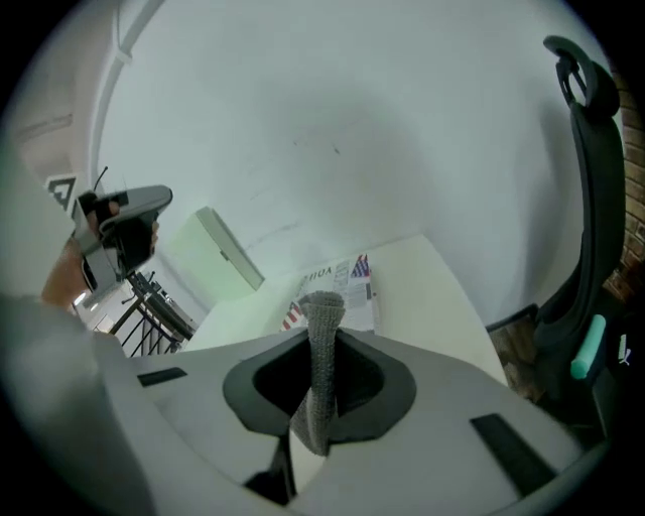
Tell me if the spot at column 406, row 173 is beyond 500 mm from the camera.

No

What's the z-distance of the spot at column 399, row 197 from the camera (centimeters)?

31.7 cm

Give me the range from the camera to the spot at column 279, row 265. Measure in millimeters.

498 mm

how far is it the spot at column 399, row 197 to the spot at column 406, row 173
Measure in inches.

2.1 in

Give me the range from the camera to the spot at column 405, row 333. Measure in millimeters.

191 mm

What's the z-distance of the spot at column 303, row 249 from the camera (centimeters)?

44.6 cm

